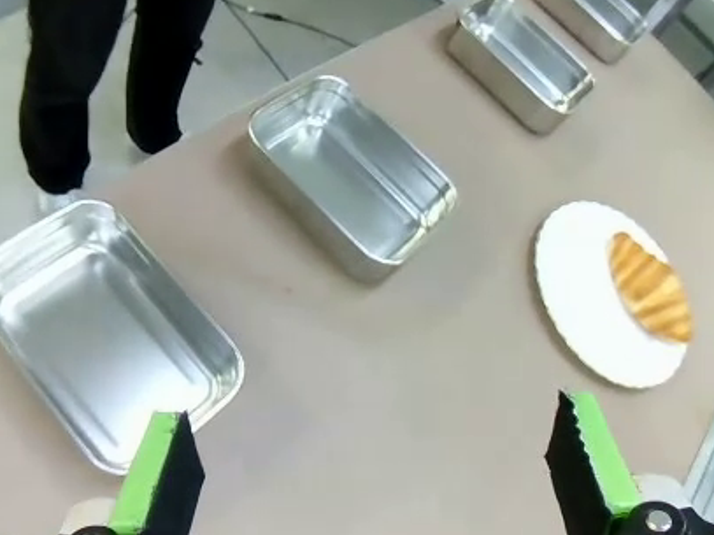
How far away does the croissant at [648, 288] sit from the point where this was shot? About 652 mm.
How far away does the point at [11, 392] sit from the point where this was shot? About 407 mm.
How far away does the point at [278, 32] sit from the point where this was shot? About 1896 mm.
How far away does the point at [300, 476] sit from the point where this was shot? About 469 mm.
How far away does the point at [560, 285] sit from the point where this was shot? About 644 mm.
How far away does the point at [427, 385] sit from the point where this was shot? About 545 mm.
